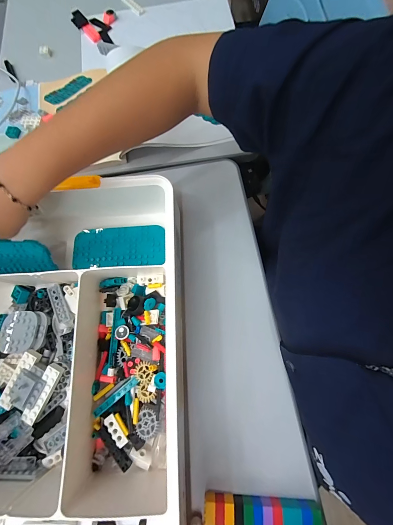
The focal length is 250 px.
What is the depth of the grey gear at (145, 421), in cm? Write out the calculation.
Edges: (152, 405), (143, 440)
Real size ≈ 3.7 cm
Size in the image = √((152 − 143)² + (440 − 405)²) = 36 px
Depth = focal length × real size ÷ size in the image = 250 × 3.7 ÷ 36 = 25.7 cm
